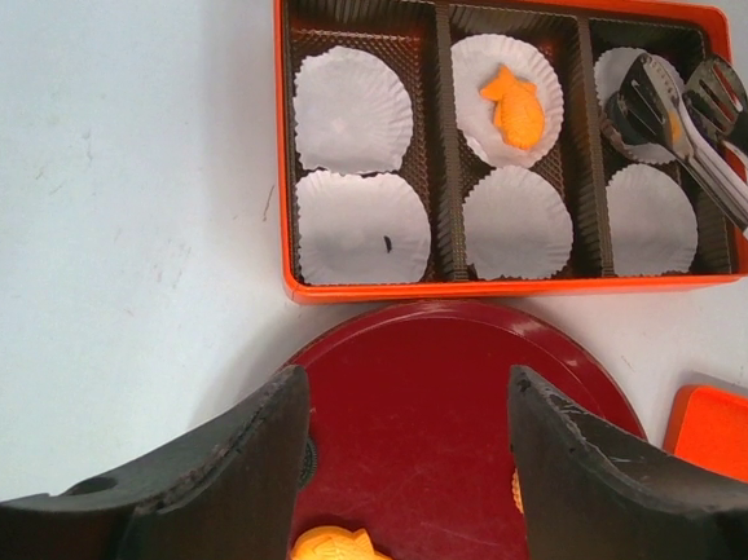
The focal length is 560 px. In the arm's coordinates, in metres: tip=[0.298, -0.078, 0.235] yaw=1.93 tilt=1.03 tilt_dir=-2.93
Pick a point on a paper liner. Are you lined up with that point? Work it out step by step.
Paper liner: at (351, 102)
Spot straight below the gripper: (333, 384)
Gap right in the picture ≈ 0.009 m
Gap up in the picture ≈ 0.191 m
Picture right, in the arm's axes = (cos(yaw), sin(yaw)) = (cos(1.93), sin(1.93)) = (-0.352, 0.936)
Picture up, in the arm's axes = (-sin(yaw), cos(yaw)) = (-0.936, -0.352)
Move = gap right · picture right + gap up · picture up = 0.009 · (-0.352, 0.936) + 0.191 · (-0.936, -0.352) = (-0.182, -0.059) m
Goal = tip + move = (0.298, -0.078) + (-0.182, -0.059) = (0.116, -0.137) m
Length of the move = √((-0.182)² + (-0.059)²) = 0.191 m
Lined up (within 0.02 m)? 0.191 ≥ 0.02, so no
